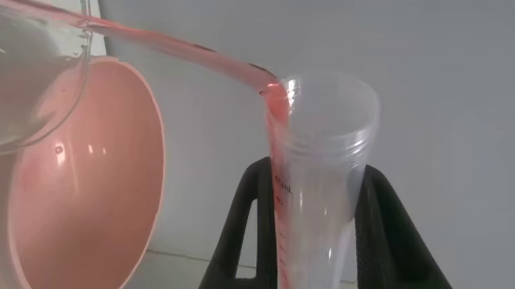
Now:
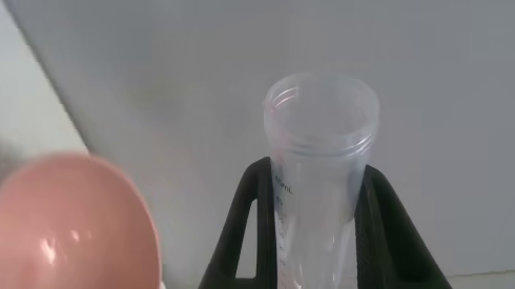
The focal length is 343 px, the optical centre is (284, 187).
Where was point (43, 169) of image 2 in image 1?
[95, 70]
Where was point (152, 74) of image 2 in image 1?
[206, 18]
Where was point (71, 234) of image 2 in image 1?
[88, 148]
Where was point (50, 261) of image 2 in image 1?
[58, 166]
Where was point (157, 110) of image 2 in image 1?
[196, 55]
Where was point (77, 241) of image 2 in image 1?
[91, 155]
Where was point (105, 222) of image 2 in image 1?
[120, 145]
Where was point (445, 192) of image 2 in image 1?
[427, 212]
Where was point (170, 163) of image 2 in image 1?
[189, 111]
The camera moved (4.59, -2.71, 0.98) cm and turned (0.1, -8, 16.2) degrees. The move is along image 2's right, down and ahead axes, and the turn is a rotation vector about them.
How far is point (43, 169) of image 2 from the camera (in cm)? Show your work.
In image 1: (95, 70)
Lens distortion: small
Without the rotation = (95, 70) rotated by (-0.1, 8, -16.2) degrees = (130, 126)
Shift in x = 130 - 43 = 87 px
Pixels from centre = 130 - 284 = -154 px
Depth = (focal length × move right - pixels from centre × move ahead) / shift = (343 × 4.59 - (-154) × 0.98) / 87 = (1574.37 - (-150.92)) / 87 = 1725.29 / 87 = 19.8 cm
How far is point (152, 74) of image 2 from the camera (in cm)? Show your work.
In image 1: (206, 18)
Lens distortion: small
Without the rotation = (206, 18) rotated by (-0.1, 8, -16.2) degrees = (212, 45)
Shift in x = 212 - 152 = 60 px
Pixels from centre = 212 - 284 = -72 px
Depth = (focal length × move right - pixels from centre × move ahead) / shift = (343 × 4.59 - (-72) × 0.98) / 60 = (1574.37 - (-70.56)) / 60 = 1644.93 / 60 = 27.4 cm
